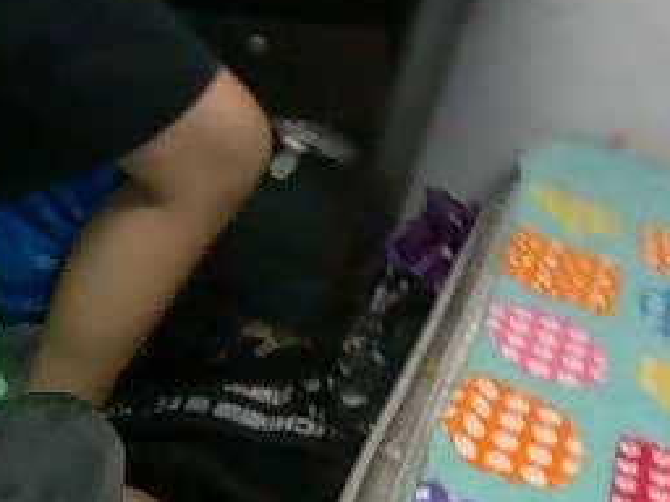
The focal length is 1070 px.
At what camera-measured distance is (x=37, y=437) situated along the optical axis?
8.5 cm

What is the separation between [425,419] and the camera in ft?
2.62

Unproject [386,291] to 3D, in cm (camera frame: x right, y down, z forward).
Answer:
(5.8, 5.0, 123.9)

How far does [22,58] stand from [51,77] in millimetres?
26

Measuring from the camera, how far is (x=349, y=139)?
1247 millimetres

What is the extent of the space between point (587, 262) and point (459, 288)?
6.36 inches

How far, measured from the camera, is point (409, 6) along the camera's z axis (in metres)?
1.17

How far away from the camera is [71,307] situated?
3.472ft

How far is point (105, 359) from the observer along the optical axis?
42.15 inches

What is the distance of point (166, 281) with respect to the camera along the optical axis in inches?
41.20

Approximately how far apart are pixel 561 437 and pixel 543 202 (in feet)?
1.61

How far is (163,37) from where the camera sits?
0.95 m

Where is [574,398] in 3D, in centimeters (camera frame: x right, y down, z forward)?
(20.1, 12.5, 88.4)

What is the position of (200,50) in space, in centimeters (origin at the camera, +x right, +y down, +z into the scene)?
(-11.9, -17.4, 98.8)

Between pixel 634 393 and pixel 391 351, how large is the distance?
321mm

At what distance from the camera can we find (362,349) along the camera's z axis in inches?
46.34

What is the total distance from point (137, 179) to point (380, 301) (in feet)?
1.11
